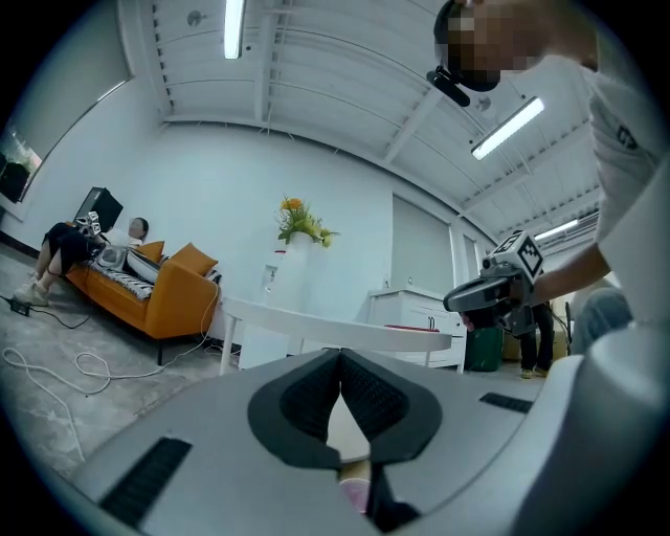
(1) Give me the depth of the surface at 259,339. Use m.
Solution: ~0.91 meters
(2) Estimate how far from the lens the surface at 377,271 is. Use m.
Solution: ~1.72 meters
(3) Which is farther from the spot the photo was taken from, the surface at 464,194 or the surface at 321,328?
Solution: The surface at 464,194
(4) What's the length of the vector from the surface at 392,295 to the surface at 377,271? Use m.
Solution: ~0.47 meters
